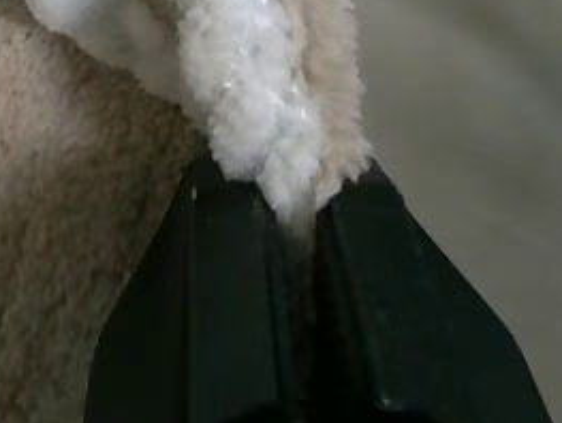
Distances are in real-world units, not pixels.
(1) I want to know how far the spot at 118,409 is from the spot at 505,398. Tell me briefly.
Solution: It comes to 1.1 inches.
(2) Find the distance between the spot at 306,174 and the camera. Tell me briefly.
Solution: Approximately 2.9 inches.
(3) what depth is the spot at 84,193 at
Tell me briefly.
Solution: The spot at 84,193 sits about 3.4 inches away.
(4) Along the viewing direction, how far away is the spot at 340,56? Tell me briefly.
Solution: Maybe 3.1 inches.
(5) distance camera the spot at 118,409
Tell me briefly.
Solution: Roughly 2.5 inches from the viewpoint.
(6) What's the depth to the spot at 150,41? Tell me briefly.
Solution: 3.3 inches.
